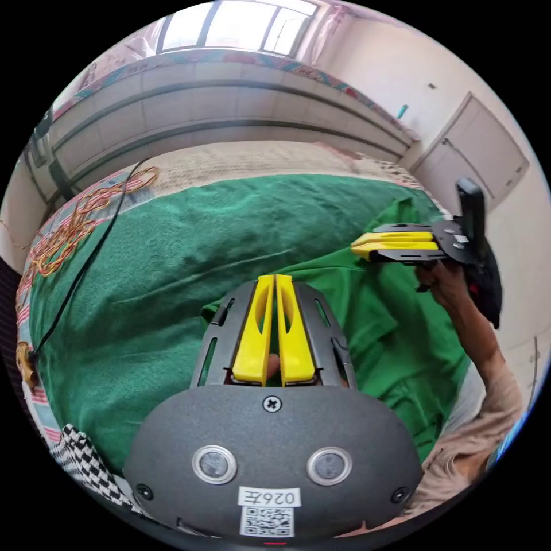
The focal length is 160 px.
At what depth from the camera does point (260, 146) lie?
0.514 metres

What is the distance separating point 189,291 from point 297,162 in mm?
563

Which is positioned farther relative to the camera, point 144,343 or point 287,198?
point 287,198

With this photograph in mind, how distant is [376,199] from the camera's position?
1.631 feet

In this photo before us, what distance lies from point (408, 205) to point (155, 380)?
1.059m

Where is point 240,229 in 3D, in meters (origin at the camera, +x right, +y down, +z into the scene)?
(-0.070, -0.098, 0.297)

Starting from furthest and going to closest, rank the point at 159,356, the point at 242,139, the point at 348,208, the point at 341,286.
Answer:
the point at 242,139
the point at 348,208
the point at 341,286
the point at 159,356

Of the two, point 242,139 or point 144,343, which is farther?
point 242,139

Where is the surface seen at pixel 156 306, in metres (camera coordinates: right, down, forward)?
(-0.204, 0.043, 0.225)

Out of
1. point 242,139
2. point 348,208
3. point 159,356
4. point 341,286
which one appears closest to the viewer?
point 159,356

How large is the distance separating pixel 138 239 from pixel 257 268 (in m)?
0.250

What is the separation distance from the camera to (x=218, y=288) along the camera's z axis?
26.7 cm

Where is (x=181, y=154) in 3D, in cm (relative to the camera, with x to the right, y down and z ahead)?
(-33.8, -44.3, 40.1)

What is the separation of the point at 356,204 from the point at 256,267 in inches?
15.16

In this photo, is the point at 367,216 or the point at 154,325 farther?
the point at 367,216

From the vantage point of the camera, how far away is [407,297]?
34.2 cm

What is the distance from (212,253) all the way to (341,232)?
306 mm

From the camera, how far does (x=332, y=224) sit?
37.8cm

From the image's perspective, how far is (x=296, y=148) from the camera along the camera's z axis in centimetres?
56.7

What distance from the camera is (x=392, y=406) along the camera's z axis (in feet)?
0.734

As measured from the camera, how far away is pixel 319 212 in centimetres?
37.9

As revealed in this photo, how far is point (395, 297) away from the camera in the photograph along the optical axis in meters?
0.328

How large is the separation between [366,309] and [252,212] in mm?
311
